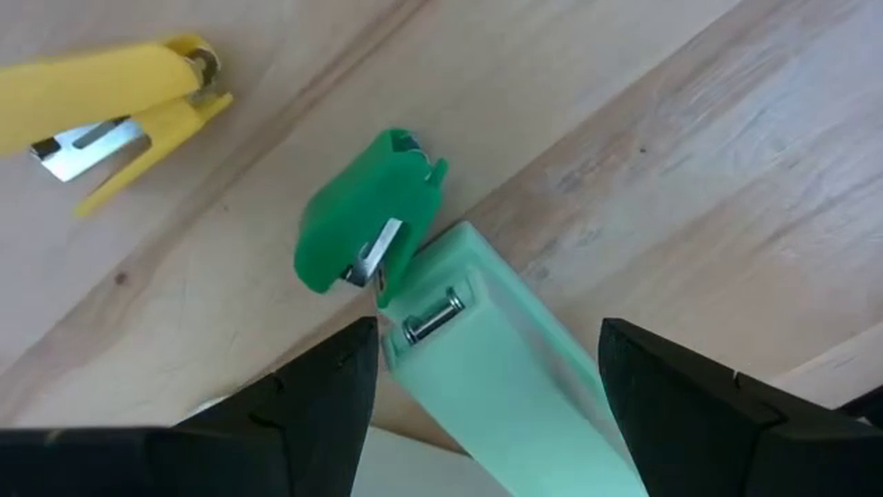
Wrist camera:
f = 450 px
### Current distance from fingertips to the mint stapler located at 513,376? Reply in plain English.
Approximately 1.7 centimetres.

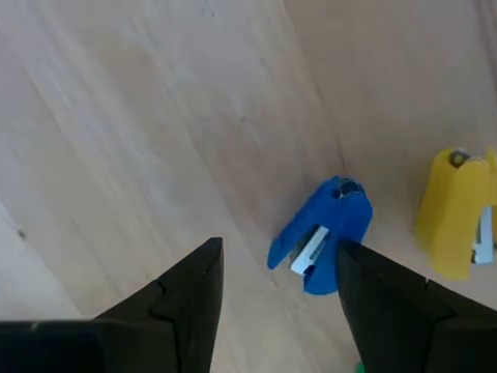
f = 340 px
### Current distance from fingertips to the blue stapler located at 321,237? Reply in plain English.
Approximately 1.5 centimetres.

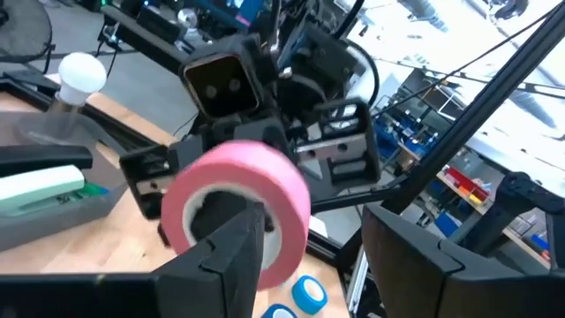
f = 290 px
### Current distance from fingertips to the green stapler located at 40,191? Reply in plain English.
Approximately 34.1 centimetres.

